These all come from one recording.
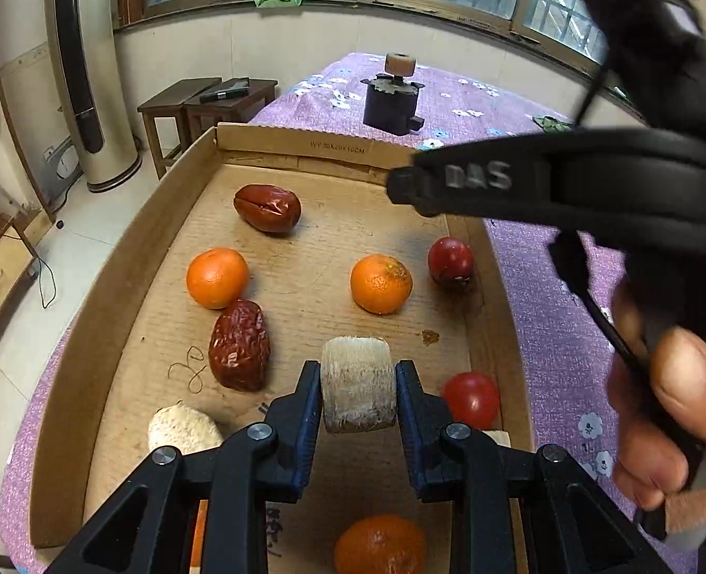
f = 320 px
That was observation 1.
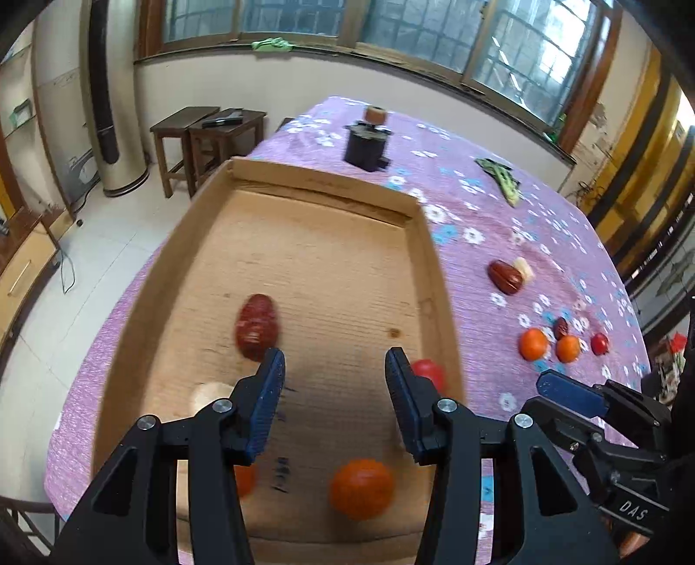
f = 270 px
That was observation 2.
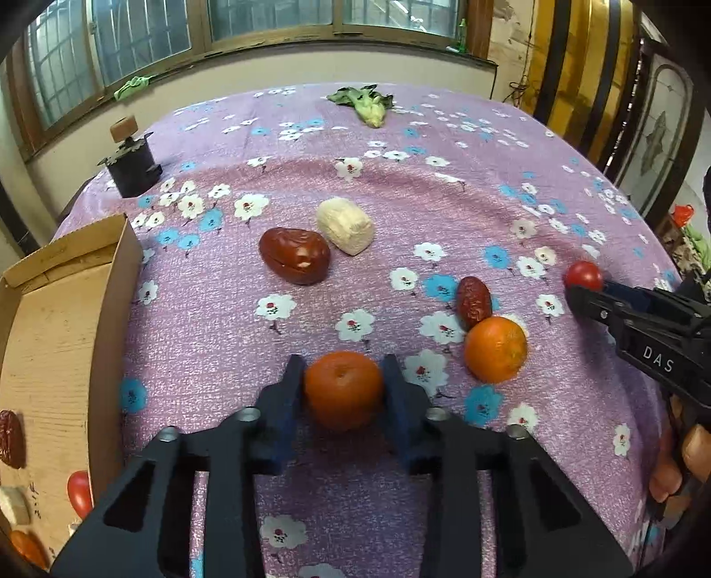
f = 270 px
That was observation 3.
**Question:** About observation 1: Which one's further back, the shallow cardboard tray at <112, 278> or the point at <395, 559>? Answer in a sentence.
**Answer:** The shallow cardboard tray at <112, 278> lies farther out.

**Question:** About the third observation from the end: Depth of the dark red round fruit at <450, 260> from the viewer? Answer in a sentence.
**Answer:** I'd estimate 183 mm.

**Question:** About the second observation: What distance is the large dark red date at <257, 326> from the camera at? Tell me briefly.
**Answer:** Close to 152 mm.

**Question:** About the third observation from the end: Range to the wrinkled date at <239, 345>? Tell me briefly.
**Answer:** 129 mm from the camera.

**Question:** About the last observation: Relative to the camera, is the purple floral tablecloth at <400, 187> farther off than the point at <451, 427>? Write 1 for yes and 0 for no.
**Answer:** 1

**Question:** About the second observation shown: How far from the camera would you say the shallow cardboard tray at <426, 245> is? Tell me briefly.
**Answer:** Somewhere near 237 mm.

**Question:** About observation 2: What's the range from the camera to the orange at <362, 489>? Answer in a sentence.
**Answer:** The orange at <362, 489> sits about 105 mm away.

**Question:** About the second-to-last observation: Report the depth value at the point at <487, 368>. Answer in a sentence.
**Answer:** The depth is 200 mm.

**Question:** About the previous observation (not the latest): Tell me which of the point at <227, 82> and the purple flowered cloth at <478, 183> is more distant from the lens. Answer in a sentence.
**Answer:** The farther one is the point at <227, 82>.

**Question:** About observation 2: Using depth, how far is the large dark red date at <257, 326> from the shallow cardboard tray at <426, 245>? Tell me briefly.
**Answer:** Somewhere around 168 mm.

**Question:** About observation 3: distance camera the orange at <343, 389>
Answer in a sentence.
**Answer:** It's roughly 96 mm from the lens.

